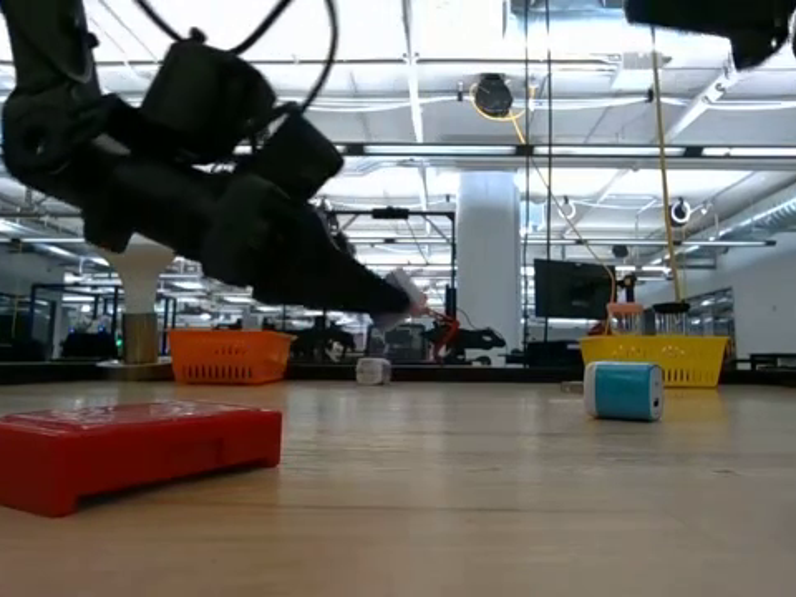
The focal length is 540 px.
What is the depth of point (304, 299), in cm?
31.8
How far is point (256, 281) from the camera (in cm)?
34.8
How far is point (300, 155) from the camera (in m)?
0.337
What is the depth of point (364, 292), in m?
0.326
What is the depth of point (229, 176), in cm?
26.6
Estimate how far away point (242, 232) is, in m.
0.263
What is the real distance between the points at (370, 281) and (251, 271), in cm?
7.6
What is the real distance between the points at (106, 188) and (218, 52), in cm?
11.3
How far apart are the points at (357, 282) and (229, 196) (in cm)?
9.0
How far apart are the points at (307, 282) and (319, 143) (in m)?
0.089
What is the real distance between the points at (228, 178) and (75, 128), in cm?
14.8
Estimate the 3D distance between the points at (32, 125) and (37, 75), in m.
0.051
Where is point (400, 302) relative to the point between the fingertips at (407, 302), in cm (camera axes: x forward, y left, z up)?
-1.8, 0.3, 0.0
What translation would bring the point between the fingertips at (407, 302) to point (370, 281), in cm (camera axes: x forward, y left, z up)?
-2.1, 2.1, 1.3
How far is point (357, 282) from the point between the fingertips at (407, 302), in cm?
3.8
